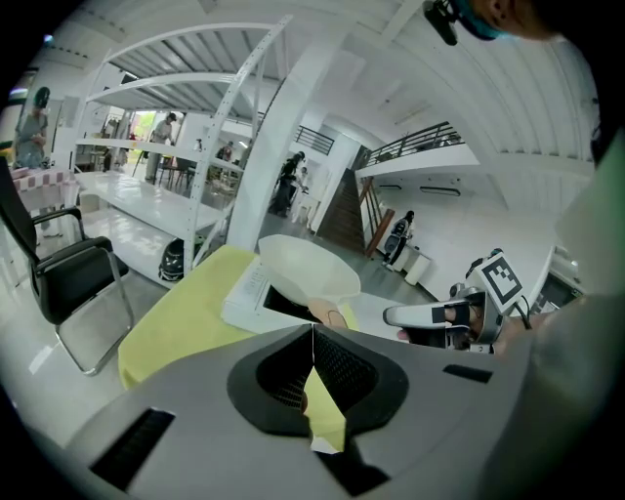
The z-distance from the camera to the spot at pixel <210, 140> is 0.51 metres.
The spot at pixel <441, 240> has a depth from the camera of 2.63 metres.
Of the spot at pixel <287, 290> and the spot at pixel <332, 228>, the more remote from the camera is the spot at pixel <332, 228>.
Along the camera's viewing axis, the spot at pixel <307, 212> is 3.38 metres out.
The camera is separated from the spot at pixel <426, 262> by 2.72 metres.
The direct distance between the spot at pixel <287, 290> and the spot at pixel <441, 240> works out to 3.74 metres.
The image puts the spot at pixel <195, 142> at a depth of 3.80 metres.
